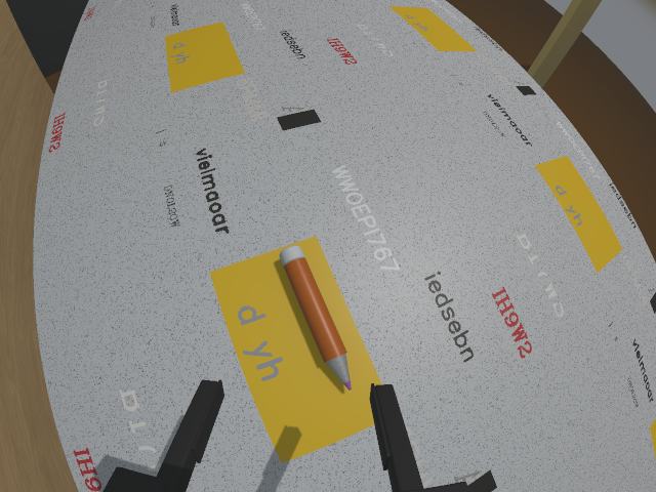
* **farther item, pixel 525,209 vs the marker at 316,312:** Pixel 525,209
* **pixel 297,436 z-depth:** 19.7 centimeters
* **how much farther pixel 524,67 is than pixel 57,313:** 147.4 centimeters
